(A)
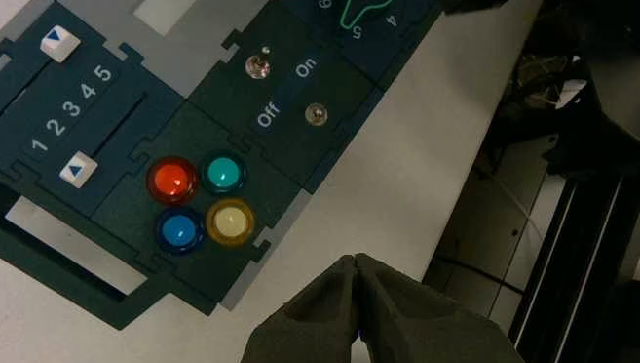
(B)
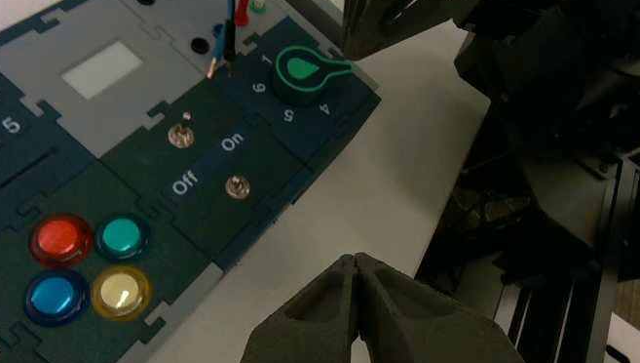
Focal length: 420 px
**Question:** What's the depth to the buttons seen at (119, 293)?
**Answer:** 24.5 centimetres

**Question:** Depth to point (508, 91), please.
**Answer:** 38.7 centimetres

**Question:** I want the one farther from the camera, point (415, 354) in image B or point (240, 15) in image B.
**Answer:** Point (240, 15) in image B

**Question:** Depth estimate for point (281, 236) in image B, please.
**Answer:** 38.4 centimetres

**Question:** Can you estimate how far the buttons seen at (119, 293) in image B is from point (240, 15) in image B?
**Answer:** 22.9 centimetres

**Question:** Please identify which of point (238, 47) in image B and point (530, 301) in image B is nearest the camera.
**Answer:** Point (238, 47) in image B

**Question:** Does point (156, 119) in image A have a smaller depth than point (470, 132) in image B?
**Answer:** Yes

